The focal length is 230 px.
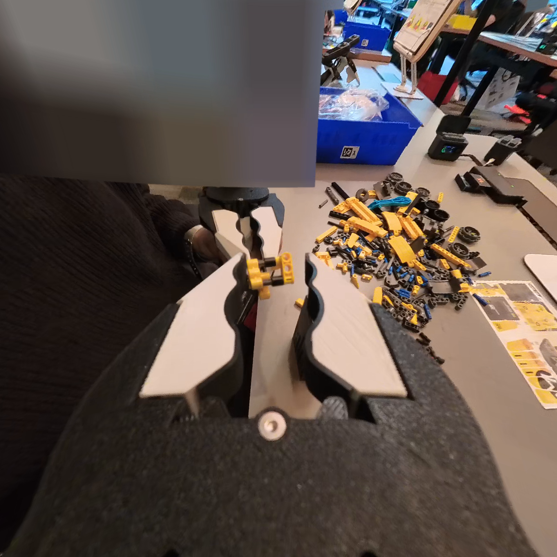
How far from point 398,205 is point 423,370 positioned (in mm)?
492

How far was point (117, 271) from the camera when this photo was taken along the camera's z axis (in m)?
0.254

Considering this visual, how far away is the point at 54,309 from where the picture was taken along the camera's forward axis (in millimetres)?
191

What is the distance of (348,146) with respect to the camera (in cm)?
55.6

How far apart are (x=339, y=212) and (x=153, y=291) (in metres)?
0.366

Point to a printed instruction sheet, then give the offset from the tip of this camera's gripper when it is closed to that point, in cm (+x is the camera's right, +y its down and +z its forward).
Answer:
(524, 337), offset (35.7, 10.1, 18.7)

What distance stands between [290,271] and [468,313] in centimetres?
34.4

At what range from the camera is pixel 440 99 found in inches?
55.35

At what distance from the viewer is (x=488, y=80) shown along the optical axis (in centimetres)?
236.8

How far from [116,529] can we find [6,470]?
0.207 m

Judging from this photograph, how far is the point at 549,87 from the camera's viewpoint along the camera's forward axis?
2279mm

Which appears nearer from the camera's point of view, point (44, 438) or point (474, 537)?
point (474, 537)

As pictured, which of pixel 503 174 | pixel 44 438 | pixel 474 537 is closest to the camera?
pixel 474 537

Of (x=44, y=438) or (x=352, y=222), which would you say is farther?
(x=352, y=222)

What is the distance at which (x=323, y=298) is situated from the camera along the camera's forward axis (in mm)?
98

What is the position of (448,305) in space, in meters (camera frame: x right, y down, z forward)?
(0.265, 0.042, 0.363)

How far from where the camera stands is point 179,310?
90 millimetres

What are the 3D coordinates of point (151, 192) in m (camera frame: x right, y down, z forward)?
(-0.801, -0.540, 1.471)
